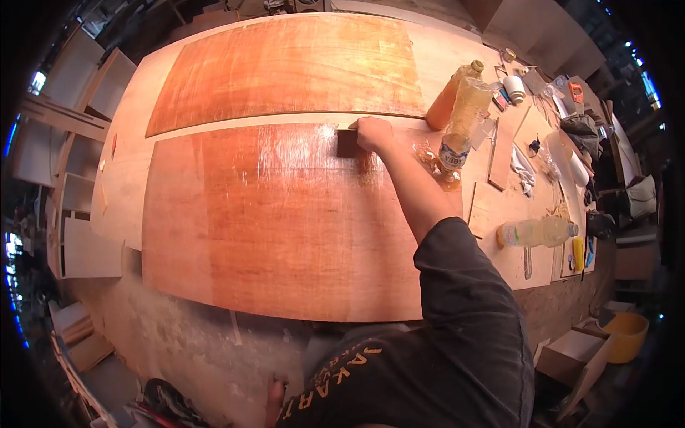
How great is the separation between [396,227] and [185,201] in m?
0.69

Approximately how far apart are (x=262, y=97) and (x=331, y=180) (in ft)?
1.32

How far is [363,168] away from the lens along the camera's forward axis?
63.5 centimetres

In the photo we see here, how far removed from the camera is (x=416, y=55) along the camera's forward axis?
68.2cm

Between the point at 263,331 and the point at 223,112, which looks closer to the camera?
the point at 223,112

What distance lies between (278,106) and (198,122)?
33.1cm

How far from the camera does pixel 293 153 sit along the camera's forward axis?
25.22 inches

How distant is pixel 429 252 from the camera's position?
31.2 cm

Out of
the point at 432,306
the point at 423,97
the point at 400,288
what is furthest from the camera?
the point at 423,97

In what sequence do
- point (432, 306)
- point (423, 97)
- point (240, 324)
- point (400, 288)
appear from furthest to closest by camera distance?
1. point (240, 324)
2. point (423, 97)
3. point (400, 288)
4. point (432, 306)

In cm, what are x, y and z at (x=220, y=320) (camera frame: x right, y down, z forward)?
(-89.2, 78.6, 133.3)

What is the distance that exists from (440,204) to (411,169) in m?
0.09

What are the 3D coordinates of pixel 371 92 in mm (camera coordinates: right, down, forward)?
(107, -425, 665)

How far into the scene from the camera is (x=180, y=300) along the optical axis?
53.24 inches

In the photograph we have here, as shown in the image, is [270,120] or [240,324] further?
[240,324]

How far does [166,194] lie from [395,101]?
0.87 meters

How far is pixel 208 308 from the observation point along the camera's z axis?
132.1 cm

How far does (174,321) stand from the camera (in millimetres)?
1334

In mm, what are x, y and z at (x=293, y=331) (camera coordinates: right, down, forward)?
(-330, 818, 1377)

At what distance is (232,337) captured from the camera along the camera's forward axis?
1.34m

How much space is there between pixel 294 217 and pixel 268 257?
0.14 m

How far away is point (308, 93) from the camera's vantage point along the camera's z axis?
26.00 inches

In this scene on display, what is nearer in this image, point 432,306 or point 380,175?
point 432,306
